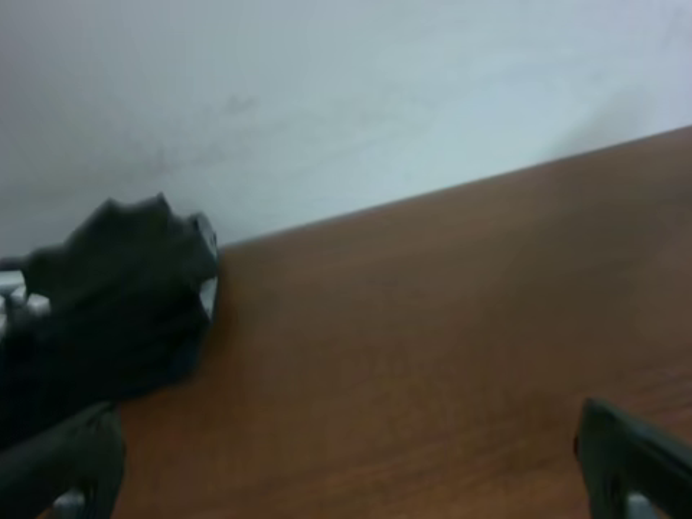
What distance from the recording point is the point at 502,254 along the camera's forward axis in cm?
47.1

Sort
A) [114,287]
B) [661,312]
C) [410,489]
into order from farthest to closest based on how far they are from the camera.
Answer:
1. [114,287]
2. [661,312]
3. [410,489]

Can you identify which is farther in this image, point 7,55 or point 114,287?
point 7,55

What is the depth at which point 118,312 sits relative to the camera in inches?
15.63

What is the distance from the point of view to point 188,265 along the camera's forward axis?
0.421 metres

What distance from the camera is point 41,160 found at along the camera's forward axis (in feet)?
1.820

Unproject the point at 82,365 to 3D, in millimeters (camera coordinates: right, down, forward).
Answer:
(-215, 87, 384)

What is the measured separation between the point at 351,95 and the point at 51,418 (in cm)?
45.1

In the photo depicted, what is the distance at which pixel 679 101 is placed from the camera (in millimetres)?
624

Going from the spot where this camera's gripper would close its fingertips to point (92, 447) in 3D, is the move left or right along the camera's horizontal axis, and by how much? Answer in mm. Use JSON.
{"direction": "left", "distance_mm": 47}

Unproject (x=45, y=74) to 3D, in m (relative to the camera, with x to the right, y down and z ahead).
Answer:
(-0.330, -0.203, 0.515)

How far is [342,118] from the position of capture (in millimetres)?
580

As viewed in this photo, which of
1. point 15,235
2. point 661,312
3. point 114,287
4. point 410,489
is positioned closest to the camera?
point 410,489

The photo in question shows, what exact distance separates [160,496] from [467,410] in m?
0.210

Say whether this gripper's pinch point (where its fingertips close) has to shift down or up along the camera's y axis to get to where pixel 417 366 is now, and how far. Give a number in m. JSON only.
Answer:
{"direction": "down", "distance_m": 0.049}

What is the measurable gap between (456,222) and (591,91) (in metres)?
0.265

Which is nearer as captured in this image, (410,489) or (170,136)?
(410,489)

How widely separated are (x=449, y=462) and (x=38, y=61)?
0.567 meters

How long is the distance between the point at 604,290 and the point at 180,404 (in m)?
0.362

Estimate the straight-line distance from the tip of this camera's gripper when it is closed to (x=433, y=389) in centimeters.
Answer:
25.4

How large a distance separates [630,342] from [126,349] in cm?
39.2

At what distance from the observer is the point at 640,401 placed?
0.287 metres

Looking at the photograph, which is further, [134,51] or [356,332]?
[134,51]

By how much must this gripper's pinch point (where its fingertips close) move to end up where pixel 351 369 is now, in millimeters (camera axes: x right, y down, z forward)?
(4, 53, 276)

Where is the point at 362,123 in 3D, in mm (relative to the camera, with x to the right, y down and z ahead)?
(21, -170, 586)

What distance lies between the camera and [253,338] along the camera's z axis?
0.439 m

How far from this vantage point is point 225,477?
0.307 meters
